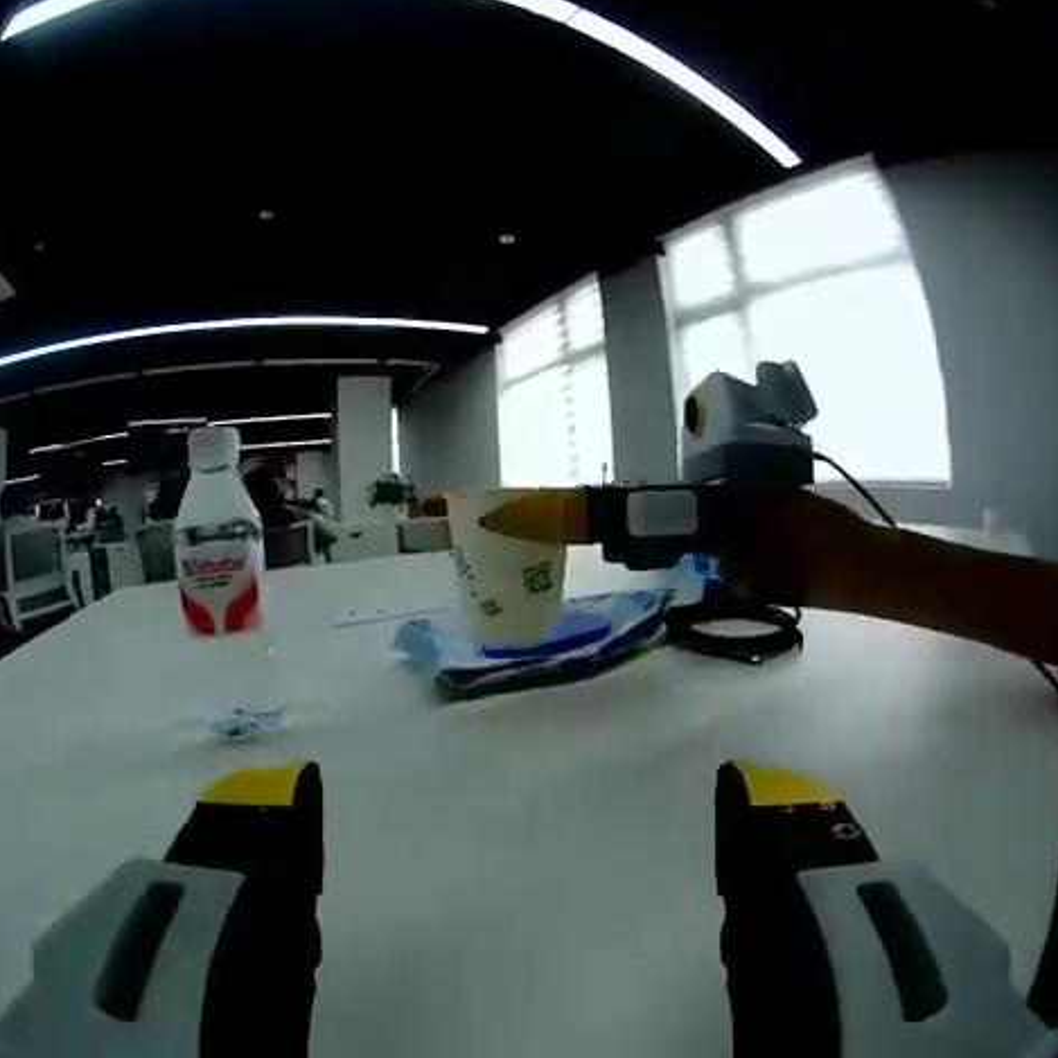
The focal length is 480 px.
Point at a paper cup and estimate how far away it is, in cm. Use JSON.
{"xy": [510, 578], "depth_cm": 24.1}
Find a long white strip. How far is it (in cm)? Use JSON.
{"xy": [292, 319], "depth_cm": 364.5}
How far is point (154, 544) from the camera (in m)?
1.807
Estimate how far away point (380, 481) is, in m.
3.883
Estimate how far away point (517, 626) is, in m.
0.251
